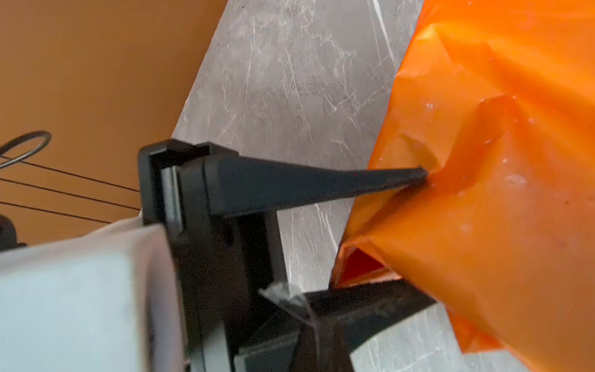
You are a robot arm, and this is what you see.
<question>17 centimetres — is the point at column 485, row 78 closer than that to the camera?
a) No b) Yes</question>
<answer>b</answer>
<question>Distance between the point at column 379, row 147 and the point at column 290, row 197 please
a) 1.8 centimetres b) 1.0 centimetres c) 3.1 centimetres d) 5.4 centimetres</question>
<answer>d</answer>
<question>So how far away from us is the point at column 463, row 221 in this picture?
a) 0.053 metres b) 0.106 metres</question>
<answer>b</answer>
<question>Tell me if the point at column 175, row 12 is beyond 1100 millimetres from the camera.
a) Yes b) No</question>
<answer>b</answer>
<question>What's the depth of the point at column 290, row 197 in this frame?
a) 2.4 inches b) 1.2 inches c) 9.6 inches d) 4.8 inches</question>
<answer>d</answer>
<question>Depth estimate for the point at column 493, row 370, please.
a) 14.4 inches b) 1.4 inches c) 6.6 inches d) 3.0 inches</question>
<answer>c</answer>
